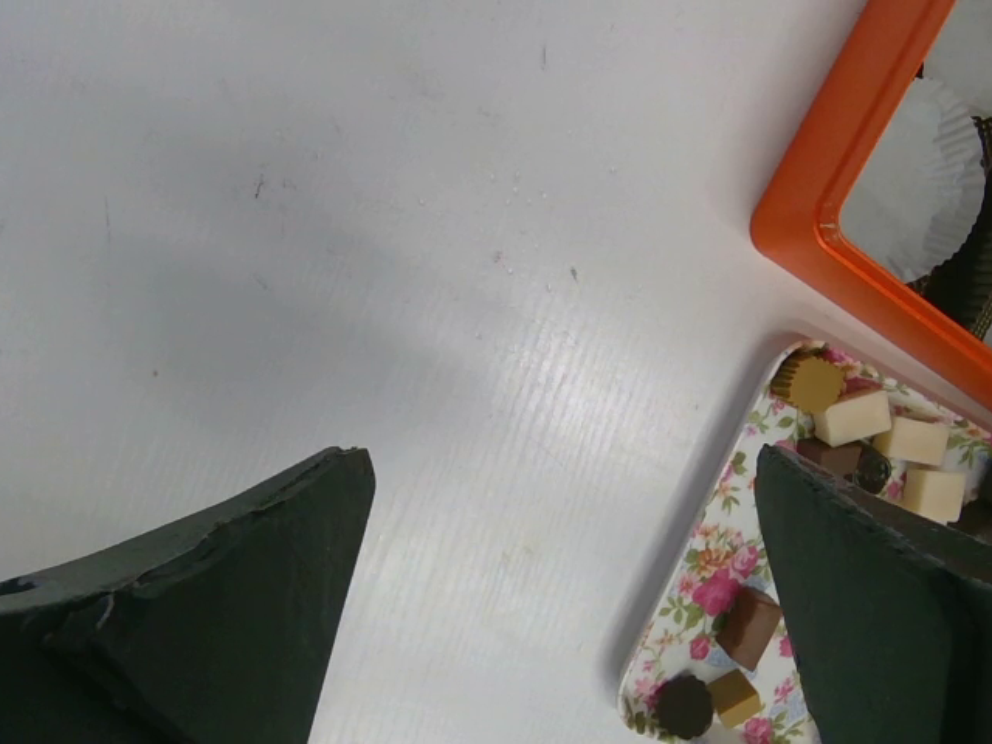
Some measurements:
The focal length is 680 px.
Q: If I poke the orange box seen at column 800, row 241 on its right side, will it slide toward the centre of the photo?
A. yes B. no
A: A. yes
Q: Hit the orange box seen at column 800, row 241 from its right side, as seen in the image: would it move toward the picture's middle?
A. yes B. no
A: A. yes
